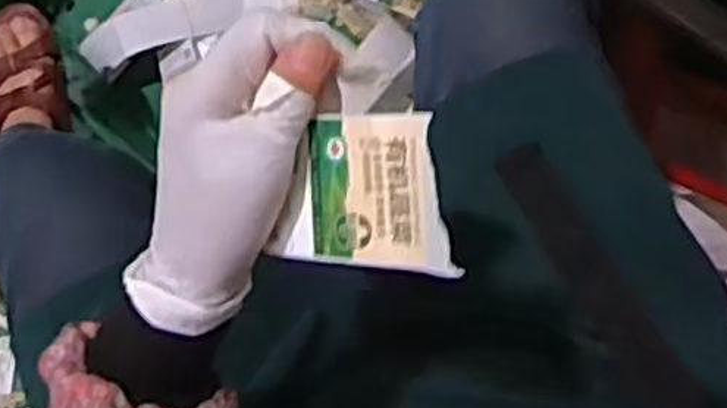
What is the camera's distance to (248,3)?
1242 millimetres

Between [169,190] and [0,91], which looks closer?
[169,190]

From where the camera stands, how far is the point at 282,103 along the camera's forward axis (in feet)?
1.21

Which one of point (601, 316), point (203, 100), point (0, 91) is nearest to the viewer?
point (203, 100)

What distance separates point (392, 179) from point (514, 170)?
223mm

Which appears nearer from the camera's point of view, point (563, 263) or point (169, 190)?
point (169, 190)

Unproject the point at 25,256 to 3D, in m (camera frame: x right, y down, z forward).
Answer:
(-0.216, 0.033, 0.620)

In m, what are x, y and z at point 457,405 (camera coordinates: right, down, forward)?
(0.056, 0.120, 0.574)

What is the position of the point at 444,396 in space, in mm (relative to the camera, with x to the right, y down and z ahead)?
(48, 116, 577)

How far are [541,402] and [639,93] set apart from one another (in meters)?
0.66

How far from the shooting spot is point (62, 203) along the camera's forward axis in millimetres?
626

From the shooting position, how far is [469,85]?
599mm

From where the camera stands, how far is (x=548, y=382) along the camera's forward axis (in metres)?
0.56

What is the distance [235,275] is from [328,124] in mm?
75

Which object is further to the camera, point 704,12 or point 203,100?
point 704,12

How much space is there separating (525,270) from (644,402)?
3.90 inches

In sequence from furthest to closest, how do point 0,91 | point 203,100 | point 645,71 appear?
point 645,71 > point 0,91 > point 203,100

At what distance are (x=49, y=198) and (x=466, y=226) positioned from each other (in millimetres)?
267

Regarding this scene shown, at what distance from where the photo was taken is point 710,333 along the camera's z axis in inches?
21.83

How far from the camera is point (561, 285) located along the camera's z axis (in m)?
0.56

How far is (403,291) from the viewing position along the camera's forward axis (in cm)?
60.8

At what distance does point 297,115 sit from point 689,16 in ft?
2.79

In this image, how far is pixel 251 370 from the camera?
2.043 feet
